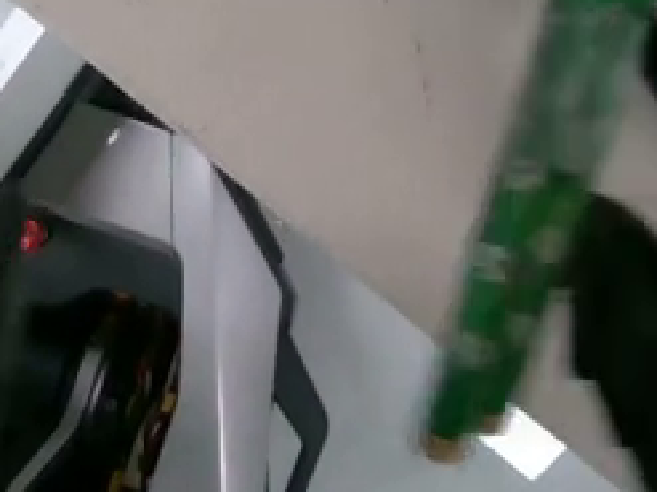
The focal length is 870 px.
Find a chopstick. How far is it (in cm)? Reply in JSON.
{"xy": [597, 19], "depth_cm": 11.4}
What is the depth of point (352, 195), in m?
0.13
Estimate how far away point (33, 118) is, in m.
0.51
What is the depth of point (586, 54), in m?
0.11
